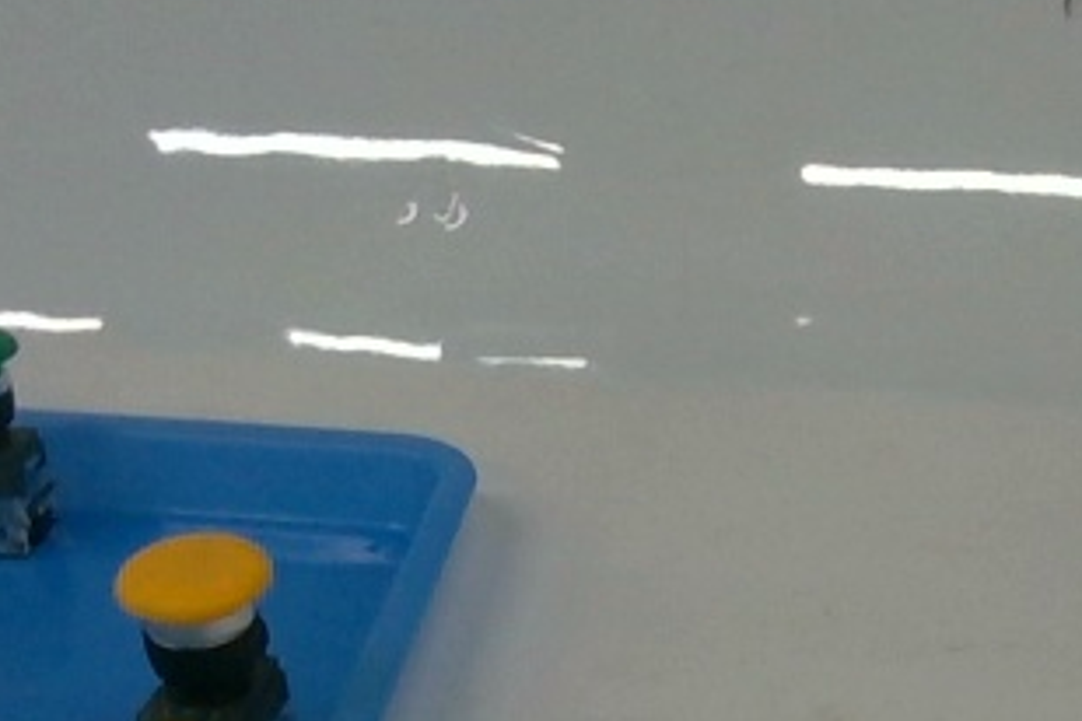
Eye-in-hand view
Hey, how wide's the yellow button seen at column 194, row 575? Report lengths in millimeters. Leave out the unit.
=> 39
Estimate the distance between the camera and the yellow button seen at column 194, row 575. Report lengths in millimeters. Leave out the unit.
=> 361
